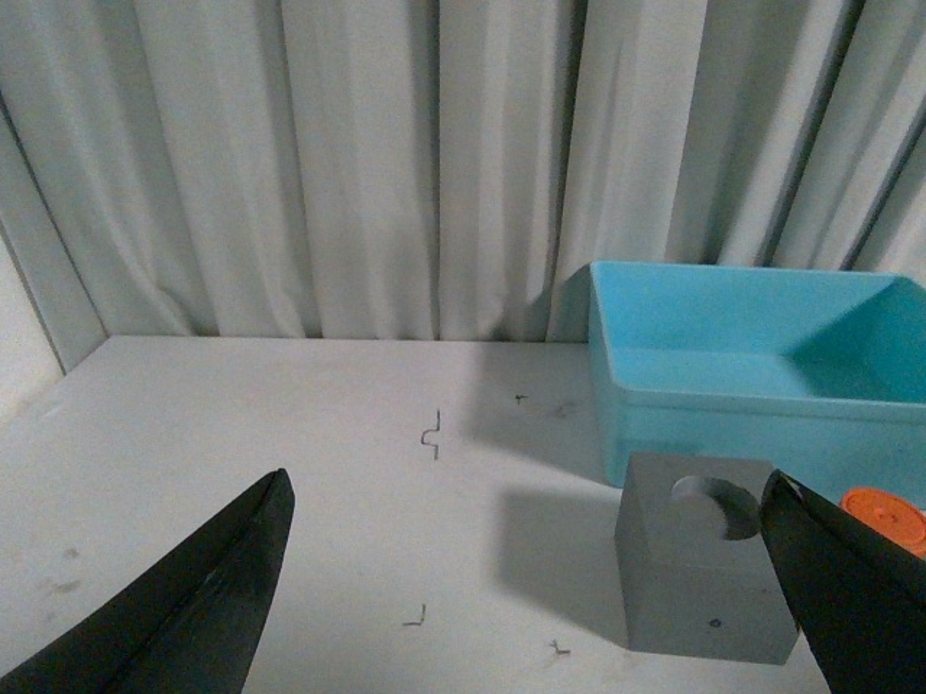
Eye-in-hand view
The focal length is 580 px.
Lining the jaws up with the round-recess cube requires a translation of 122mm right and 178mm down.
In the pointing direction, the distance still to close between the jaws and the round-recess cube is 135mm.
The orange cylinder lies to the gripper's right.
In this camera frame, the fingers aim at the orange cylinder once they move down.
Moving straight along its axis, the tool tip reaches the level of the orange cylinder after 164mm.
